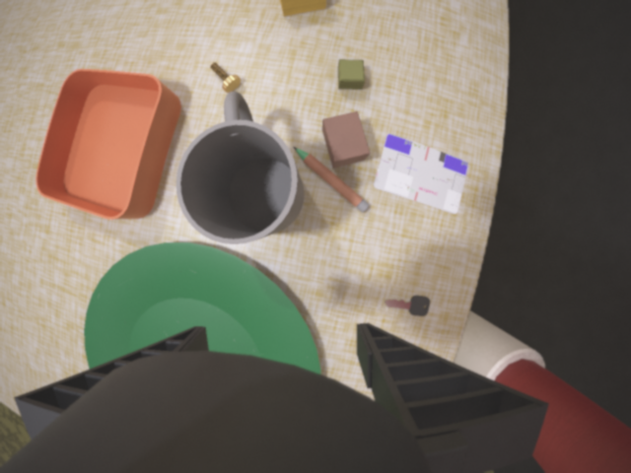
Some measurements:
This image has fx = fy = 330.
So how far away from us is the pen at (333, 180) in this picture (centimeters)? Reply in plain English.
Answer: In camera coordinates, the pen at (333, 180) has a depth of 28.3 cm.
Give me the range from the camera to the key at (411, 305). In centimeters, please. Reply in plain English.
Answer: The estimated depth of the key at (411, 305) from the camera is 29.5 cm.
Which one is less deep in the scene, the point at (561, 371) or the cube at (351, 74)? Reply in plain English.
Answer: Of the cube at (351, 74) and the point at (561, 371), the one nearer the lens is the cube at (351, 74).
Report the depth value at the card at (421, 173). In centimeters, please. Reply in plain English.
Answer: From the viewpoint of this photo, the card at (421, 173) is 29.1 cm away.
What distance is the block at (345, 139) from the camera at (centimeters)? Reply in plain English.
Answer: The block at (345, 139) is at a depth of 25.6 cm.
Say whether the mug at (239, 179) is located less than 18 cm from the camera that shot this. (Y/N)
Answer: N
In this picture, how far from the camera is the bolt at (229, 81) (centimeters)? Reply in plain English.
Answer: The range from the camera to the bolt at (229, 81) is 26.9 cm.
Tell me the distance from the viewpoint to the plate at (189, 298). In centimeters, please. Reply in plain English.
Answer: Measured from the camera, the plate at (189, 298) is 29.4 cm away.
